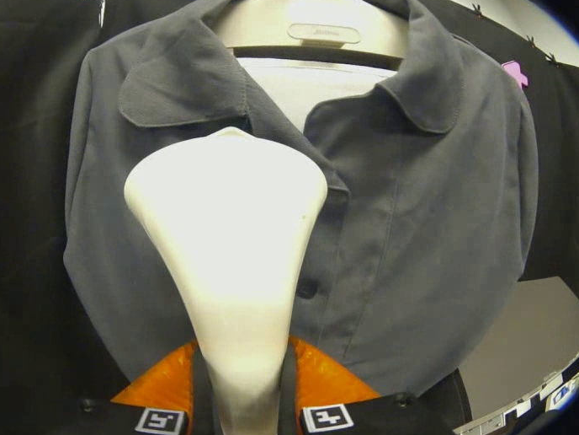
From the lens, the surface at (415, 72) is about 15.5 centimetres away.
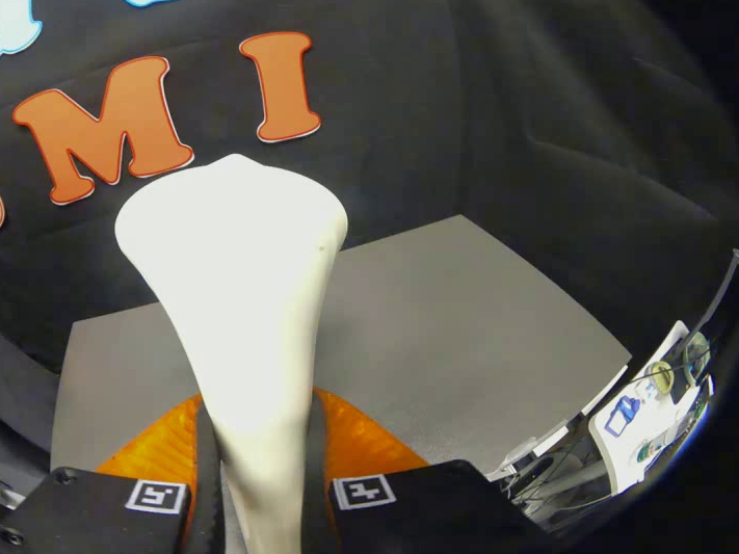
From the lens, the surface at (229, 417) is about 10.5 centimetres away.
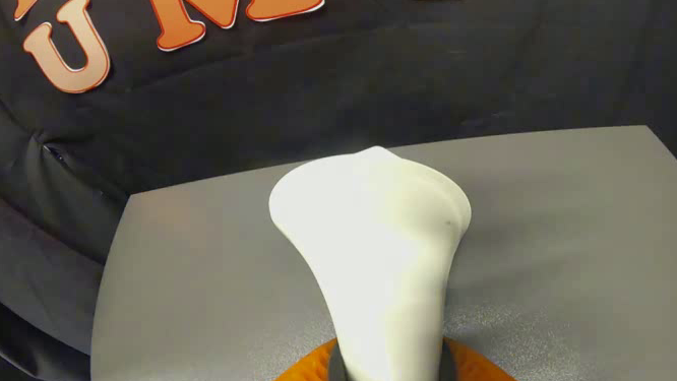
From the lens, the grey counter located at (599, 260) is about 14.0 centimetres away.
